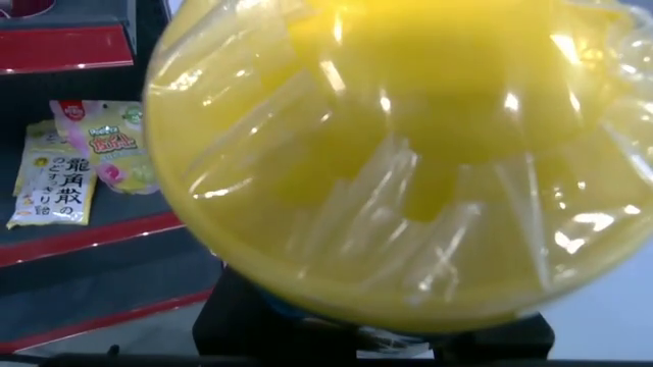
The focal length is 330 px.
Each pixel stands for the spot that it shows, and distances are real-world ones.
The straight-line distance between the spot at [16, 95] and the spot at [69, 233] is 31.7 centimeters.
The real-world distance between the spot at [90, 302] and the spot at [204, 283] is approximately 30.9 centimeters.
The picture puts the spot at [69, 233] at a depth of 65.2 centimeters.
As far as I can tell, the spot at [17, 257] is 63.9 centimeters from the camera.
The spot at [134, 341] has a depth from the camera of 100.2 centimeters.
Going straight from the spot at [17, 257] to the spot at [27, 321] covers 41.6 centimeters.
